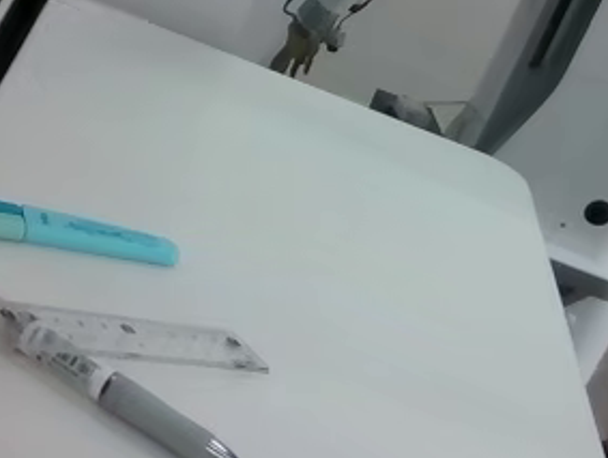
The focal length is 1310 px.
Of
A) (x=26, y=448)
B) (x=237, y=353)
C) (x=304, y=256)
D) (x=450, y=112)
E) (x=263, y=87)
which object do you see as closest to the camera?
(x=26, y=448)

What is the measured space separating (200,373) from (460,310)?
179 mm

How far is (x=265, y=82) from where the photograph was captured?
797 mm

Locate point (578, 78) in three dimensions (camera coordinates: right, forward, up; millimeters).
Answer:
(429, 2106, 238)

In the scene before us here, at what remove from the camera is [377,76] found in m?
2.887

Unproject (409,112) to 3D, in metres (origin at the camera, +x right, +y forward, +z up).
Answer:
(0.183, 2.302, 0.203)

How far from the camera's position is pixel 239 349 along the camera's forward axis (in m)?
0.504

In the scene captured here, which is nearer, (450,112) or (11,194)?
(11,194)

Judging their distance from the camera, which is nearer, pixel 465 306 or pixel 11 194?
pixel 11 194

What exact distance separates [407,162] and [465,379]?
0.233 metres

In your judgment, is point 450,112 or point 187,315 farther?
point 450,112

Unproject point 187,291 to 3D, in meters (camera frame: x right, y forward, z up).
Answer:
(-0.047, 0.533, -0.026)

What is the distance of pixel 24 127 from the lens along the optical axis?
23.84 inches

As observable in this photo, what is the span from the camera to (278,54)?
7.392 feet

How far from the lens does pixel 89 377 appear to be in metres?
0.439

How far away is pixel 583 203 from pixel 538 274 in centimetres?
151.3

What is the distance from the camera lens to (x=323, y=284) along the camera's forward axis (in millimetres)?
588

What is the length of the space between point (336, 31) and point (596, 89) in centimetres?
41.4

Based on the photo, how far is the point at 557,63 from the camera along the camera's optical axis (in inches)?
83.72

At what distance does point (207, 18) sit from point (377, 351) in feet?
1.160

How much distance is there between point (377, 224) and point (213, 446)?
10.21 inches

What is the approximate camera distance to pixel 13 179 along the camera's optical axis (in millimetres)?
558

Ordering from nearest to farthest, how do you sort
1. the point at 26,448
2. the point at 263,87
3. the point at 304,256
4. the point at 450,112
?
the point at 26,448
the point at 304,256
the point at 263,87
the point at 450,112
